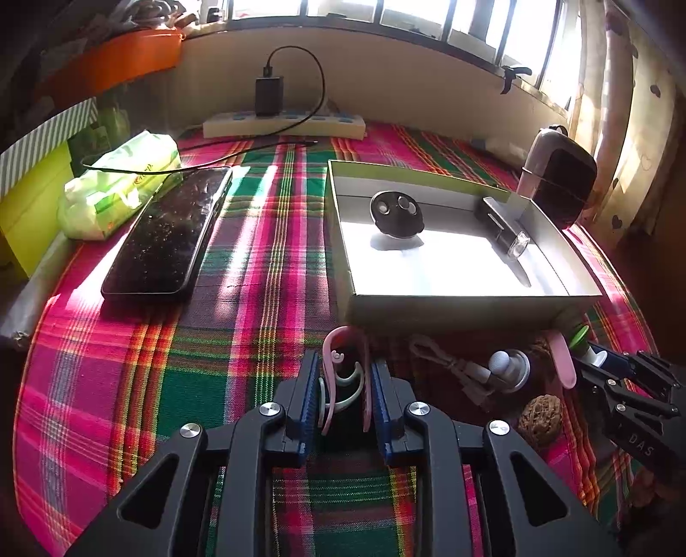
Operator: Determine whether point (392, 160) is positioned at a distance of less than 20 centimetres from the camera. Answer yes or no.
Robot: No
Operator: Kindly provide the distance between point (296, 199) and point (307, 201). [cm]
Robot: Approx. 1.0 centimetres
Operator: Of point (296, 199) and point (243, 234), which sits deeper in the scene?
Robot: Point (296, 199)
Operator: At what distance from the camera does point (387, 345) appear? [cm]
Robot: Approx. 14.2 centimetres
Operator: Is point (282, 455) nearer to the camera than point (307, 201), or the other way round?
Robot: Point (282, 455)
Operator: How far is point (373, 148) from me, looking through this camera? [cm]
Robot: Approx. 34.0 centimetres
